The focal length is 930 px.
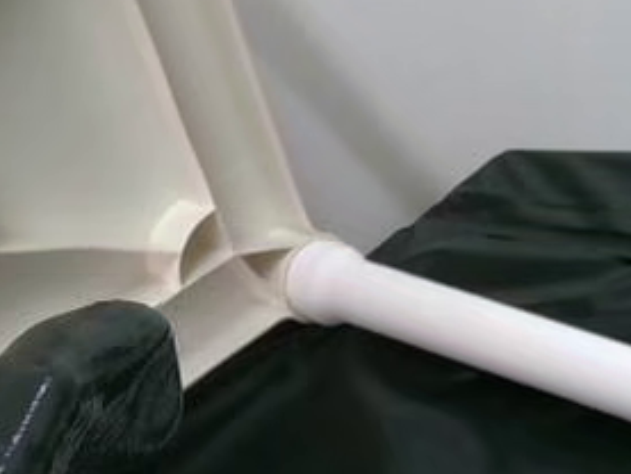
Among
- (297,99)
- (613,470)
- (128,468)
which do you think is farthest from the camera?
(297,99)

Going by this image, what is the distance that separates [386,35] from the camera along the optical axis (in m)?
0.641

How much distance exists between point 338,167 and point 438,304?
0.198m

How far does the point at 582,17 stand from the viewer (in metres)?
0.785

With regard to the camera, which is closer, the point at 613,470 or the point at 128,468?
the point at 128,468

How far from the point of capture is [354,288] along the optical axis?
47.9 centimetres

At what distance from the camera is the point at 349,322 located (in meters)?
0.484

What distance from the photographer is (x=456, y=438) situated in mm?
402

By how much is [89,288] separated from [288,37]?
0.221 metres

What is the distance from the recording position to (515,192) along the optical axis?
609mm

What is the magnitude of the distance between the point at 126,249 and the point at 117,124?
59 mm

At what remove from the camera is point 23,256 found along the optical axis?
0.418m

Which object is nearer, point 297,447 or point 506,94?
point 297,447

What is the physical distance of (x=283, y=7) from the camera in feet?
1.890

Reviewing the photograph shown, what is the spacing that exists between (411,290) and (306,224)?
83 millimetres

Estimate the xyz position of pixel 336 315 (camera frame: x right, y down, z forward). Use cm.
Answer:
(1.1, 4.1, 48.7)

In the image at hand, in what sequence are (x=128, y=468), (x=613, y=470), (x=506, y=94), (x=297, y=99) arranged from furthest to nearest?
(x=506, y=94)
(x=297, y=99)
(x=613, y=470)
(x=128, y=468)

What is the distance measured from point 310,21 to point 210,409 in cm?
25.8

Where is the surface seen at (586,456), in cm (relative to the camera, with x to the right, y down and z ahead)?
(11.0, 8.9, 36.9)

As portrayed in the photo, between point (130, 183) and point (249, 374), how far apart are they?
117 mm

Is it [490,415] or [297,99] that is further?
[297,99]

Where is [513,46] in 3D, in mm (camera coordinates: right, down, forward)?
(158, -152, 729)

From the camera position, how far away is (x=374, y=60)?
0.636 m
